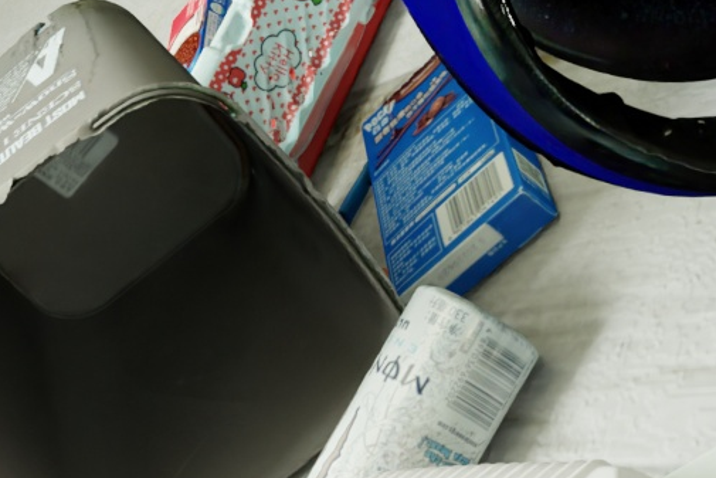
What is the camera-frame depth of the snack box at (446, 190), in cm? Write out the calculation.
Opposite edges: (369, 115), (502, 265)
True size across the line of sight ≈ 10.0 cm
Apparent size = sqrt((502 - 369)^2 + (265 - 115)^2) = 200 px
Focal length ≈ 1300 px
Distance from the camera = focal length * true size / apparent size = 1300 * 10.0 / 200 = 65.0 cm
